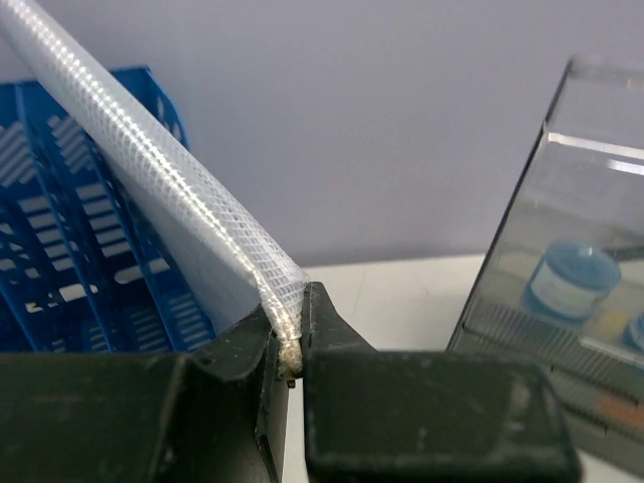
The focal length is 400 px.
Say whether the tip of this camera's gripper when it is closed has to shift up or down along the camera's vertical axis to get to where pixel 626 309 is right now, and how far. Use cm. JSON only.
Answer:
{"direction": "down", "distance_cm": 3.7}

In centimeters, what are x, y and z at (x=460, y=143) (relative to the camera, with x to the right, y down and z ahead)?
(19.3, -13.5, 52.1)

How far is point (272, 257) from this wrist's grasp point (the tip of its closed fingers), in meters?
0.030

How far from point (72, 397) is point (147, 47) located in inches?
17.37

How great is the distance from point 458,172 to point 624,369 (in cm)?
31.0

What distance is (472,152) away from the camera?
53.4cm

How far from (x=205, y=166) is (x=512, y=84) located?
1.272 ft

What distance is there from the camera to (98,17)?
368 mm

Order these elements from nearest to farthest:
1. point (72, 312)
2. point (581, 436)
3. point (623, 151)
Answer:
point (623, 151) < point (581, 436) < point (72, 312)

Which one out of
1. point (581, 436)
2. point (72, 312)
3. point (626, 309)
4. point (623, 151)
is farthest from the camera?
point (72, 312)

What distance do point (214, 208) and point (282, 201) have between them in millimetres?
420

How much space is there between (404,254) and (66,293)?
1.560ft

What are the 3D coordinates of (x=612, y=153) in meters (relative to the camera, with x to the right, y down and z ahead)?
(0.193, -0.060, 0.254)

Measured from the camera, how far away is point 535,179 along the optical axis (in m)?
0.279

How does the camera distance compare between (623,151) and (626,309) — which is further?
(626,309)

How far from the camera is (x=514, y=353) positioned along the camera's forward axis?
0.380 meters

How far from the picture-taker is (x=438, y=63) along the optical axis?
0.446 metres

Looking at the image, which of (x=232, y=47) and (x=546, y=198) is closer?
(x=546, y=198)

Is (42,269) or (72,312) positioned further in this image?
(72,312)

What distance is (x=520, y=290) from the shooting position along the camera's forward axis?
0.339m

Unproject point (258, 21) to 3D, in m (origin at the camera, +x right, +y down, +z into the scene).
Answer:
(-0.056, -0.224, 0.392)

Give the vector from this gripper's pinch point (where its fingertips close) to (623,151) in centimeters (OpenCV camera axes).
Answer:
(20.7, -7.8, 10.6)

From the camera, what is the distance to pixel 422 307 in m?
0.555

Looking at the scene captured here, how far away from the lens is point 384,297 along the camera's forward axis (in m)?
0.568

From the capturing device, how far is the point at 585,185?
0.266 metres

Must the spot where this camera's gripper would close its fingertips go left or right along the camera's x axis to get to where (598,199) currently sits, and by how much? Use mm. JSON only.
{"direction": "right", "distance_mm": 200}

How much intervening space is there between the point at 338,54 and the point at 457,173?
24.2cm
